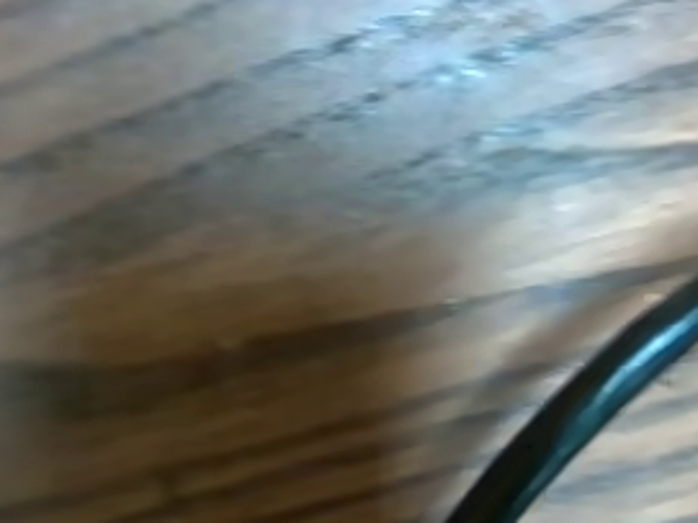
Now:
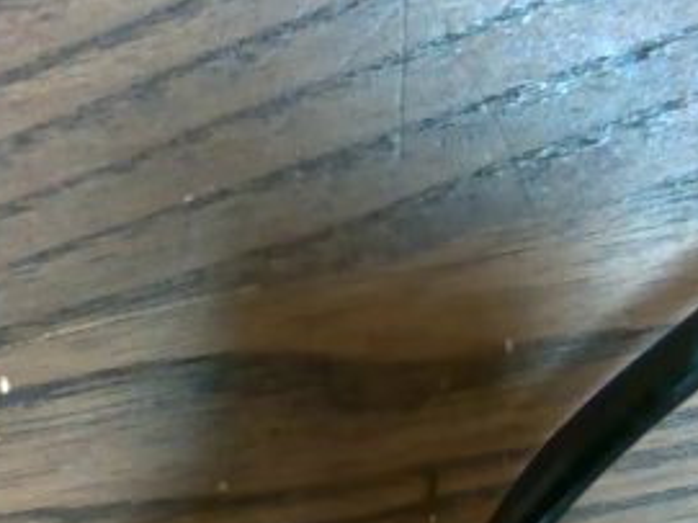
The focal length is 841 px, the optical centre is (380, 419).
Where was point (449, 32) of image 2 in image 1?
[142, 27]
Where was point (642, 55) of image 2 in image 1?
[339, 48]
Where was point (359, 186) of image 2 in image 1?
[62, 188]
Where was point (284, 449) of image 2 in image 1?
[10, 462]
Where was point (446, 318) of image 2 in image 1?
[166, 319]
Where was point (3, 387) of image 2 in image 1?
out of view
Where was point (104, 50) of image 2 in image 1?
out of view
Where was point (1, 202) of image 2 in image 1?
out of view
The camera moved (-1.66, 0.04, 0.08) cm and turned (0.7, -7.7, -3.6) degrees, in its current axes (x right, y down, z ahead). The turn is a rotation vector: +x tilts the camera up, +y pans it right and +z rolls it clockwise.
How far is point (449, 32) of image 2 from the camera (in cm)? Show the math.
In image 1: (142, 27)
Lens distortion: small
Without the rotation = (142, 27) rotated by (-0.7, 7.7, 3.6) degrees = (285, 39)
Shift in x = 285 - 449 = -164 px
Pixels from centre = 285 - 380 = -95 px
Depth = (focal length * move right - pixels from centre * move ahead) / shift = (841 * (-1.66) - (-95) * 0.08) / (-164) = (-1396.06 - (-7.6)) / (-164) = -1388.46 / (-164) = 8.5 cm
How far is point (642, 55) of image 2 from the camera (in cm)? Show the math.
In image 1: (339, 48)
Lens distortion: small
Without the rotation = (339, 48) rotated by (-0.7, 7.7, 3.6) degrees = (475, 60)
Shift in x = 475 - 642 = -167 px
Pixels from centre = 475 - 380 = 95 px
Depth = (focal length * move right - pixels from centre * move ahead) / shift = (841 * (-1.66) - 95 * 0.08) / (-167) = (-1396.06 - 7.6) / (-167) = -1403.66 / (-167) = 8.4 cm
